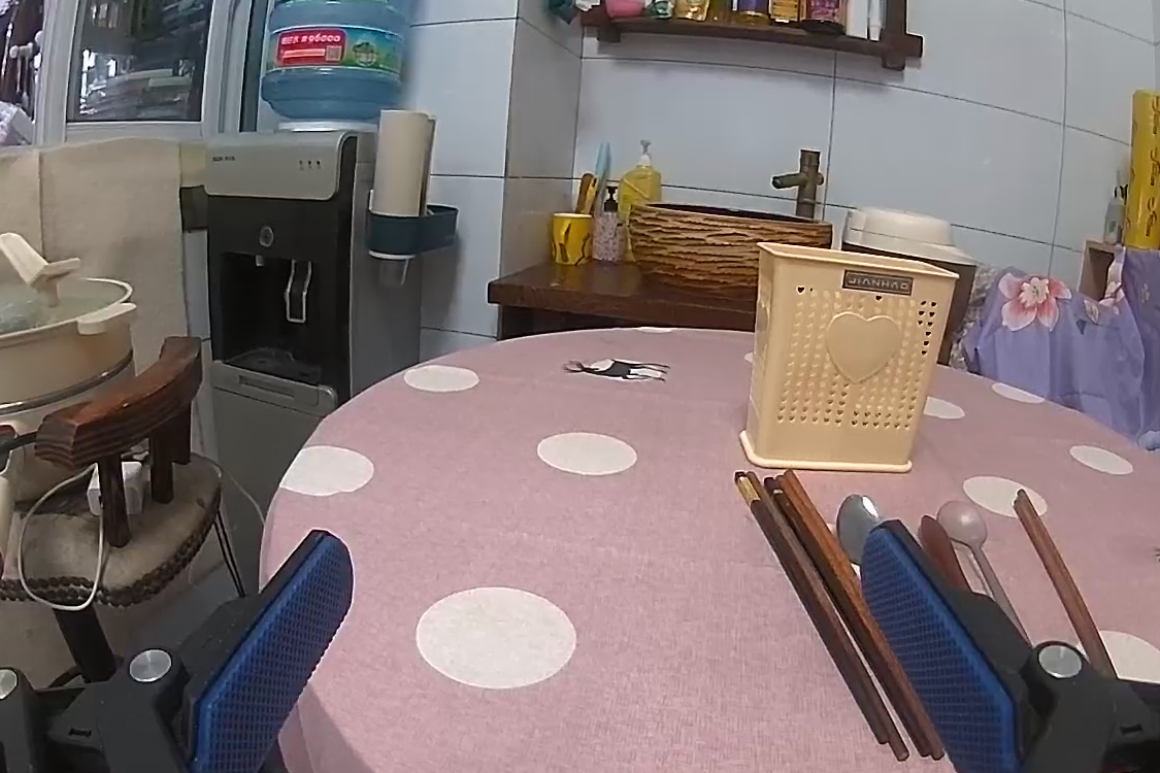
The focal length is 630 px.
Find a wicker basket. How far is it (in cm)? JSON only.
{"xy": [698, 247], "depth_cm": 102.7}
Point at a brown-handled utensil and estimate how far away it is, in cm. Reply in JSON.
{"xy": [1036, 531], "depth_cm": 34.2}
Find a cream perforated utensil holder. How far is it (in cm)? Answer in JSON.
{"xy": [848, 331], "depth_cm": 41.1}
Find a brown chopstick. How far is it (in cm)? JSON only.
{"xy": [779, 535], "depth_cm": 34.7}
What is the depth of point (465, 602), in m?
0.278
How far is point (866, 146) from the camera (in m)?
1.296
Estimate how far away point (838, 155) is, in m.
1.317
